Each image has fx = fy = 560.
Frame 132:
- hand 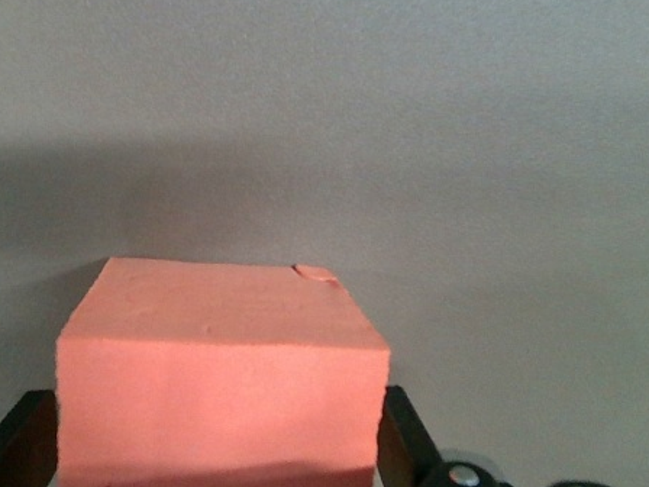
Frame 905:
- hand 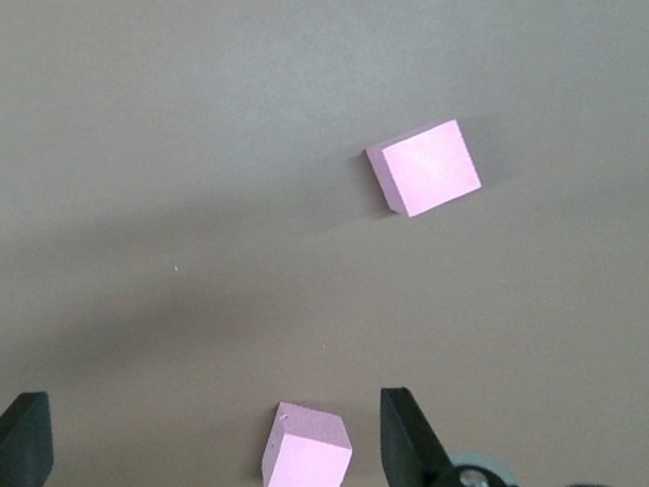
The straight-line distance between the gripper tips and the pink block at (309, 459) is 34.3 centimeters.
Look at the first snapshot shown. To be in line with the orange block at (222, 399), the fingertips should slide 0.4 centimeters to the right.
